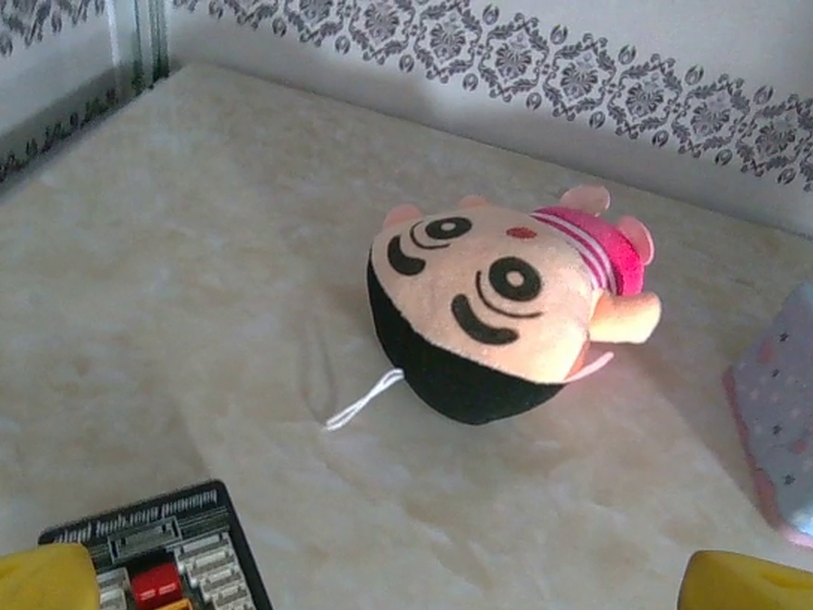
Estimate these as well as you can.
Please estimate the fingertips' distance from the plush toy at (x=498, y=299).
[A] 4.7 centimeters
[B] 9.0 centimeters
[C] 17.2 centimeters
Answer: C
